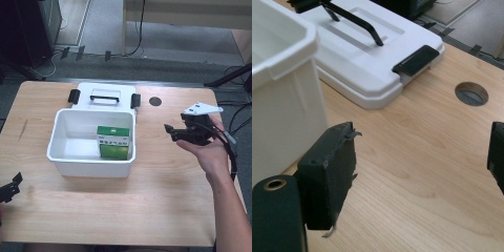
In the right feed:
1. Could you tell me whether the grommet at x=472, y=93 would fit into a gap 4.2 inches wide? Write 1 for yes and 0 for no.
1
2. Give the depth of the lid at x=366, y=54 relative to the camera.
Approximately 0.315 metres.
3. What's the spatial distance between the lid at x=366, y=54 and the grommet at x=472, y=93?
0.162 metres
